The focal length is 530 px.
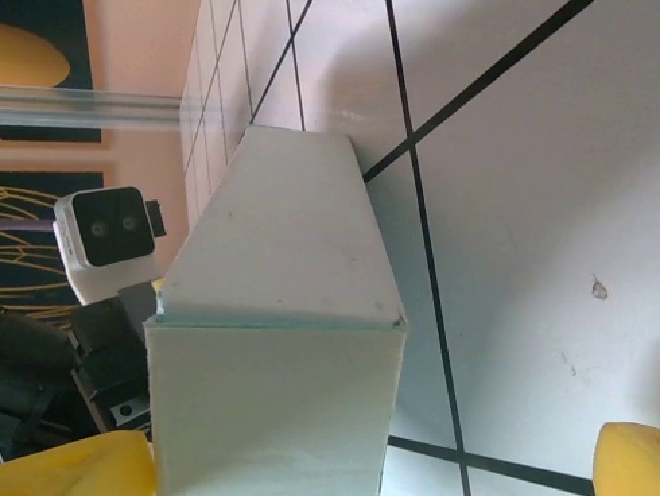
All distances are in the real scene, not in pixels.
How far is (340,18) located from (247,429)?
0.183 m

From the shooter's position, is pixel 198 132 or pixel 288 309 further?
pixel 198 132

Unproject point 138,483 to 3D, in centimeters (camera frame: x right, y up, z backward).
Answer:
(-3.2, -4.0, -9.0)

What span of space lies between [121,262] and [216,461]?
0.237 m

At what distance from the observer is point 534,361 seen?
0.125 m

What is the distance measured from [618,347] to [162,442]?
0.290 feet

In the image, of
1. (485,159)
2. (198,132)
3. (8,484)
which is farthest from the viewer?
(198,132)

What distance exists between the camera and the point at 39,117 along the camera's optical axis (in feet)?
2.524

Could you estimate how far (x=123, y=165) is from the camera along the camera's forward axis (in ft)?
2.656

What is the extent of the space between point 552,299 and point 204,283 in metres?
0.077

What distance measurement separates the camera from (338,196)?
0.147 m

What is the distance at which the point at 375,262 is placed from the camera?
11.0cm

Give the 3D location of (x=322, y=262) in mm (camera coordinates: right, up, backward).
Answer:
(-1, -3, -107)

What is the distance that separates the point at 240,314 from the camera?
0.088 meters

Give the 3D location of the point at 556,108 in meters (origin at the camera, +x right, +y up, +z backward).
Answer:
(0.050, 0.031, -0.115)

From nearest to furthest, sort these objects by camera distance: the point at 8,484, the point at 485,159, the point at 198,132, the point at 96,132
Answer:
the point at 8,484 → the point at 485,159 → the point at 198,132 → the point at 96,132

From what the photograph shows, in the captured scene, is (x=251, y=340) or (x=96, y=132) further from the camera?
(x=96, y=132)

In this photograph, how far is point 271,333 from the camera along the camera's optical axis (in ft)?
0.289

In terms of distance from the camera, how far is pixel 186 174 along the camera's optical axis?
74.4 centimetres

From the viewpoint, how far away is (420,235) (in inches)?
6.75

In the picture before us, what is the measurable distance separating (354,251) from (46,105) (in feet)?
2.606

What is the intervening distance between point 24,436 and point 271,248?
297mm

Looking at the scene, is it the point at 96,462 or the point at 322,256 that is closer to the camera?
the point at 96,462
